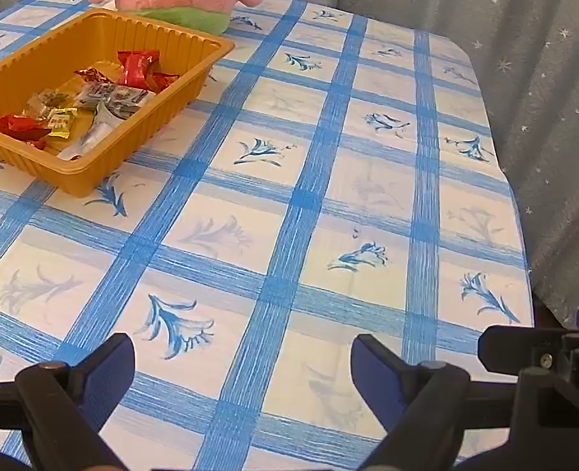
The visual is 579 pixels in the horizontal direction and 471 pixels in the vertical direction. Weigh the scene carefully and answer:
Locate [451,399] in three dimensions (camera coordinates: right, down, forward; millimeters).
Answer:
(32, 32, 85)

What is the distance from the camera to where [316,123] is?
52.9 centimetres

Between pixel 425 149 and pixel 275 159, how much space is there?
181 millimetres

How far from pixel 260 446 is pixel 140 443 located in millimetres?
76

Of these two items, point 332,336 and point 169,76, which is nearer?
point 332,336

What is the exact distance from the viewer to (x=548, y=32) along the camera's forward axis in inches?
32.32

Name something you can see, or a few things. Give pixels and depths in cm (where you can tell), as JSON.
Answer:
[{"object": "tablecloth", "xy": [255, 231], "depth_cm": 40.6}, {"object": "orange tray", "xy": [153, 129]}]

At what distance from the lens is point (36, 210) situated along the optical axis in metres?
0.379

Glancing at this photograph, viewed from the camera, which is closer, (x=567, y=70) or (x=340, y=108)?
(x=340, y=108)

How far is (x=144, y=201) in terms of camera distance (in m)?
0.409

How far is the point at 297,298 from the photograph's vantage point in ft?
1.197

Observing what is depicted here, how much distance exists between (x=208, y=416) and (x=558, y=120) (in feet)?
3.321

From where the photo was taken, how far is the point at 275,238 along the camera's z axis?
1.328 feet

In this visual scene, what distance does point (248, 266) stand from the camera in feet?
1.243

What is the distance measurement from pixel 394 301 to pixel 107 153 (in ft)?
0.891

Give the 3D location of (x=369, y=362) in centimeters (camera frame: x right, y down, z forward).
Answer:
(2.2, 3.5, 12.7)

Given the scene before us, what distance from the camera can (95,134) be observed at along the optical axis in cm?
42.5
